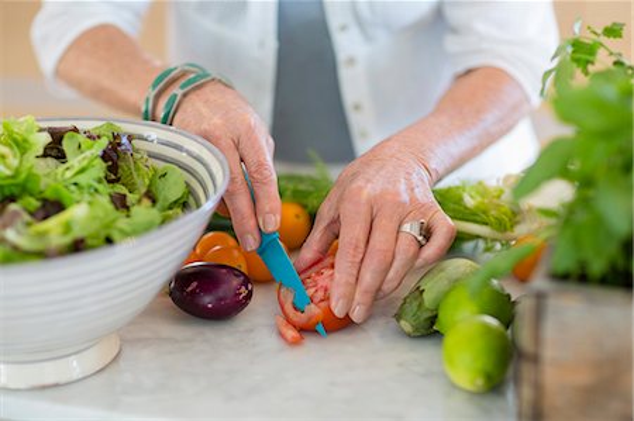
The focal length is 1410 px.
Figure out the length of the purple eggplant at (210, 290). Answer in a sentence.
Taking its longest dimension, the purple eggplant at (210, 290) measures about 0.07 m.
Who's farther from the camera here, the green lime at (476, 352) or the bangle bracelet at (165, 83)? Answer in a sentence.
Comparing the bangle bracelet at (165, 83) and the green lime at (476, 352), the more distant object is the bangle bracelet.
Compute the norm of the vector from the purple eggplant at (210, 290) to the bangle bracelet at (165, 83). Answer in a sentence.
The purple eggplant at (210, 290) and the bangle bracelet at (165, 83) are 0.28 m apart.
